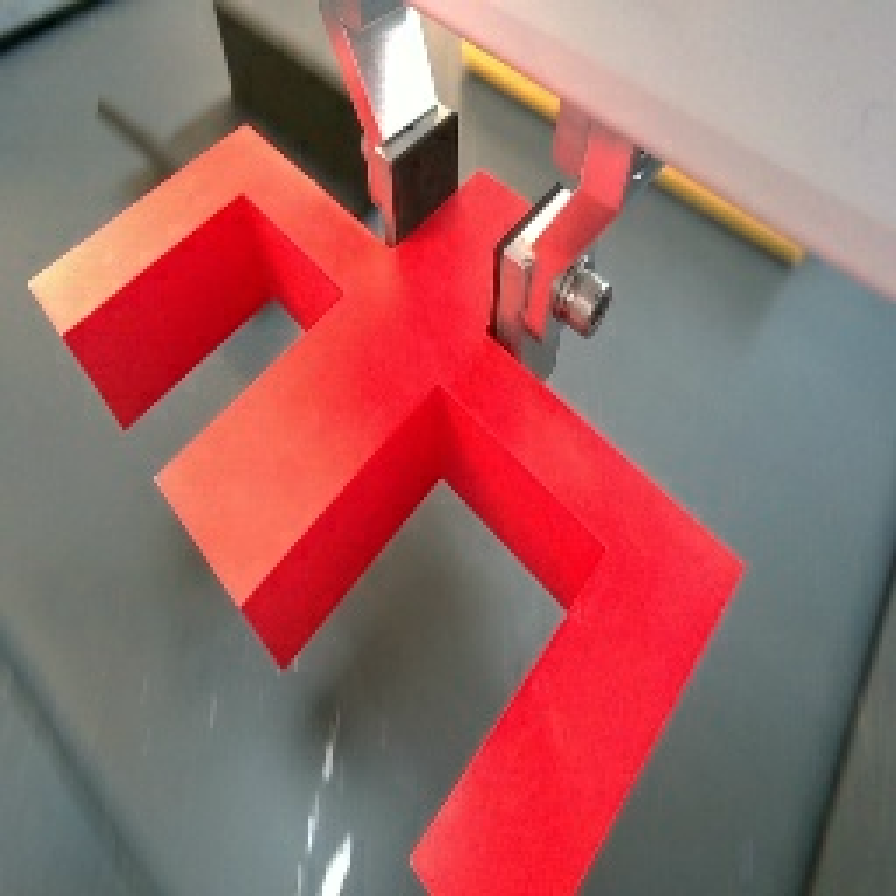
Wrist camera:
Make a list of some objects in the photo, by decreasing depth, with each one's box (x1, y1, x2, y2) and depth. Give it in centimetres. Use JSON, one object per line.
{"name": "yellow stick", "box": [462, 42, 805, 266], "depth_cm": 35.9}
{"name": "dark gray block", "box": [0, 0, 896, 896], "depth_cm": 26.3}

